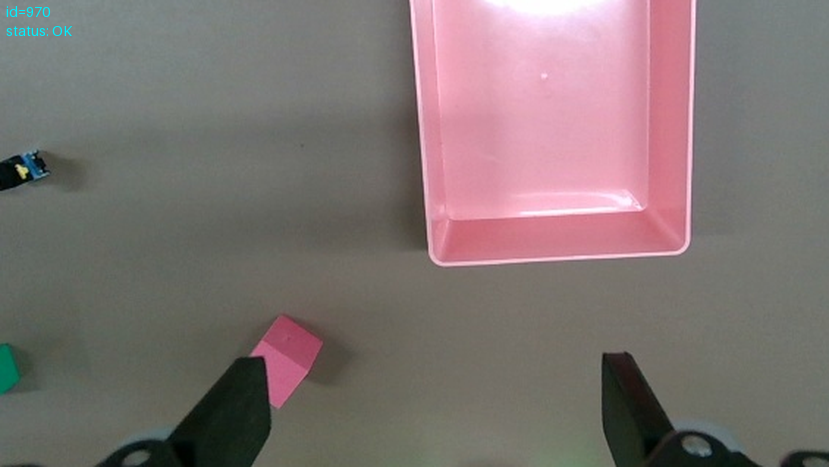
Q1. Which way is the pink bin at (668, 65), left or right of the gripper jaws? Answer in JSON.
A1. {"estimate": "right"}

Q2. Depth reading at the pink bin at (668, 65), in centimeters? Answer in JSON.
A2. {"estimate_cm": 53.8}

